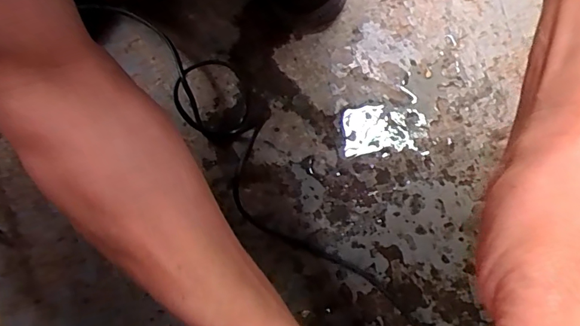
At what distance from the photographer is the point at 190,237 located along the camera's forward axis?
253 millimetres

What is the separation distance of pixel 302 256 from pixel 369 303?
69 mm

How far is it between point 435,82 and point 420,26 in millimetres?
79

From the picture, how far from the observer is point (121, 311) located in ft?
1.169

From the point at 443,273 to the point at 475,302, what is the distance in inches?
1.31

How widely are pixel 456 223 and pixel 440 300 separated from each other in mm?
74

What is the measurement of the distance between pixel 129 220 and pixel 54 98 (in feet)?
0.285

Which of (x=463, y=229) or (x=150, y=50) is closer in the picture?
(x=463, y=229)

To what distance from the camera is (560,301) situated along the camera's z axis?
0.121 m

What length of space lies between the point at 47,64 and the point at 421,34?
40.3cm

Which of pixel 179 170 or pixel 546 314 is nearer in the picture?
pixel 546 314

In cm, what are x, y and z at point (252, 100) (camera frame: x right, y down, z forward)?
(-4.0, -6.6, 45.8)

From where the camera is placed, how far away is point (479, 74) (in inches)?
19.49

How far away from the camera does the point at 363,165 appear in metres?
0.436

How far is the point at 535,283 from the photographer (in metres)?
0.125

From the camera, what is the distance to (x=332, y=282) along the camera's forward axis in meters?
0.384

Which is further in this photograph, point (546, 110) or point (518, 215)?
point (546, 110)

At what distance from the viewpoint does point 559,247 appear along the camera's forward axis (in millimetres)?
129

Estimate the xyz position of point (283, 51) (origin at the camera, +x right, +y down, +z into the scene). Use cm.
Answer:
(-0.7, -12.5, 49.4)

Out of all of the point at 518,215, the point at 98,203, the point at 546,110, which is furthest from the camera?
the point at 98,203

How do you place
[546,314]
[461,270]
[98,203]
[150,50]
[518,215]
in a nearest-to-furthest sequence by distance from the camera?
[546,314] < [518,215] < [98,203] < [461,270] < [150,50]

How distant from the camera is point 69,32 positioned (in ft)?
0.839

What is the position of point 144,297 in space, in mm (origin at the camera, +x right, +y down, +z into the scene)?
(-124, 114, 365)
